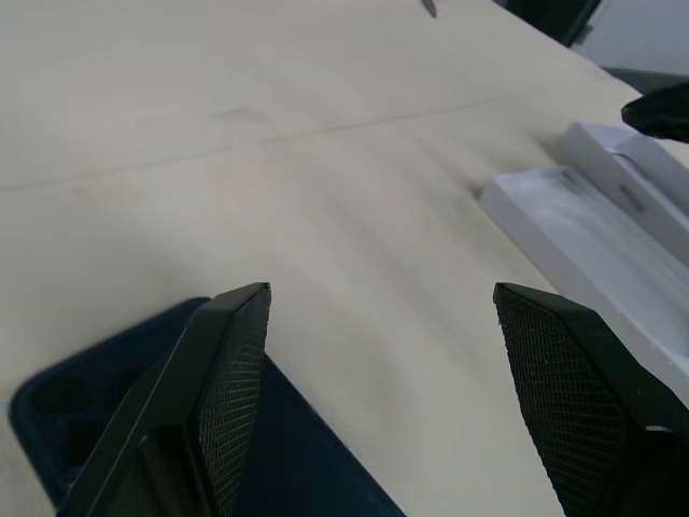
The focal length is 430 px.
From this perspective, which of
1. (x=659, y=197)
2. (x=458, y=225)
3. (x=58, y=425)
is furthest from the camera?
(x=659, y=197)

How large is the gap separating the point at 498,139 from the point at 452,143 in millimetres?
59

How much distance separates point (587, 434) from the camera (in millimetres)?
65

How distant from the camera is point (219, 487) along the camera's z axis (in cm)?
6.4

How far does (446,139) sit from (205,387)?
0.321 metres

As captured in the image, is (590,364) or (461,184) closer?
(590,364)

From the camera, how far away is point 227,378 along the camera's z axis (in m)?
0.069

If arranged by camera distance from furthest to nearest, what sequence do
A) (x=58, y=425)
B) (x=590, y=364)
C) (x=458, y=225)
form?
(x=458, y=225) → (x=58, y=425) → (x=590, y=364)

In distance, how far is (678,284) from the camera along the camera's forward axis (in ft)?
0.982

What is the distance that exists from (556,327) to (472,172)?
0.263 meters

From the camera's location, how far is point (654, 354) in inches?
9.06

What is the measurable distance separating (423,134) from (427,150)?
2.2 cm

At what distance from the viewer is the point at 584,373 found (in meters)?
0.066

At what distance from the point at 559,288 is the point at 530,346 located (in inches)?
7.82

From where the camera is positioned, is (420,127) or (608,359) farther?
(420,127)

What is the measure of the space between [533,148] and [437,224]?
0.176 m

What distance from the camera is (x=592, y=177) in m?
0.368

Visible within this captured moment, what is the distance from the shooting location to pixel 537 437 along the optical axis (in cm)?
8.0

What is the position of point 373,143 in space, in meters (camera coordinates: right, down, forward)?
(0.020, -0.085, 0.307)

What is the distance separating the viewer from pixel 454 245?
0.259 metres

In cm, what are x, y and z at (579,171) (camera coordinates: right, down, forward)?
(20.8, -7.9, 37.0)

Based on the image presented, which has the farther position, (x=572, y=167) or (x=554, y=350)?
(x=572, y=167)

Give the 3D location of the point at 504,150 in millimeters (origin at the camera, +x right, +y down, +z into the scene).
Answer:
(136, -94, 360)
